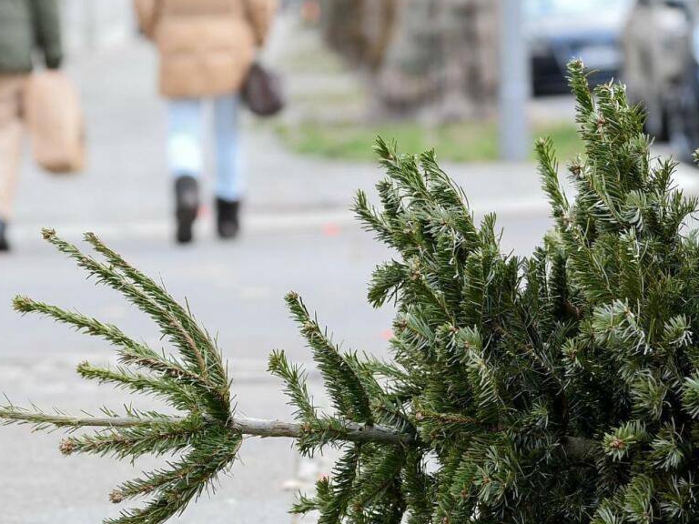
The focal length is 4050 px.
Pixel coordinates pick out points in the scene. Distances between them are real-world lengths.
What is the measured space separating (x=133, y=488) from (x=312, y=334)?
51 cm

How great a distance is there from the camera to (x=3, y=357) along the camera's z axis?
51.9 ft

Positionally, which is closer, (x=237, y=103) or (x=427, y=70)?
(x=237, y=103)

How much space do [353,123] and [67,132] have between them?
61.3ft

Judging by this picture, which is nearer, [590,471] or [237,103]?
[590,471]

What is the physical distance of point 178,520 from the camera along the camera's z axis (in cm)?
1039

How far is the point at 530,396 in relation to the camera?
22.3 feet

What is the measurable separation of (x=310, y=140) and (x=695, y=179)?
712 centimetres

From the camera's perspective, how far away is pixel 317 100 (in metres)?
52.0

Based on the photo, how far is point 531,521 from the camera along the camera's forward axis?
6.70 metres

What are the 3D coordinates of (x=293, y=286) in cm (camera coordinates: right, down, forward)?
(-27, 12, 1938)

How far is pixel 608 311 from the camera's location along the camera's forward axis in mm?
6522

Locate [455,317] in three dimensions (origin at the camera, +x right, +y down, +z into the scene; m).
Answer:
(0.18, 0.09, 6.90)

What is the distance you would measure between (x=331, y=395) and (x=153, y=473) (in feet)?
1.76

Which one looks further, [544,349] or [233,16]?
[233,16]

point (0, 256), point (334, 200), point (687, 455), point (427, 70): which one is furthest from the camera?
point (427, 70)

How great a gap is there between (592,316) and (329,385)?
1.90 feet

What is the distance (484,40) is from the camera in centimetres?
3745

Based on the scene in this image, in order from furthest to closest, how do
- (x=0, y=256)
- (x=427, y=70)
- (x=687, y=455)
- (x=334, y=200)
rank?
(x=427, y=70), (x=334, y=200), (x=0, y=256), (x=687, y=455)

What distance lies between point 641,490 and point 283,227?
18.6 m

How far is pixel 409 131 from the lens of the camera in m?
35.7

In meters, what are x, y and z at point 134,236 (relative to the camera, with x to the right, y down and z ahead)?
(-1.28, -0.15, 24.16)

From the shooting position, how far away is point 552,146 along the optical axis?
7075 mm
